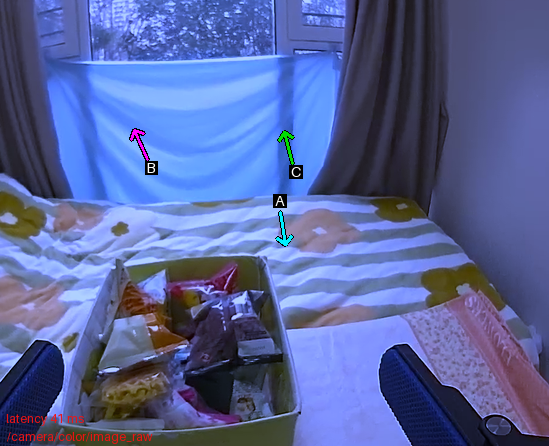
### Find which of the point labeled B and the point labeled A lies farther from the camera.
the point labeled B

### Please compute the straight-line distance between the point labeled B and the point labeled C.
0.69 m

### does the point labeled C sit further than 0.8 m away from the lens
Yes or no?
yes

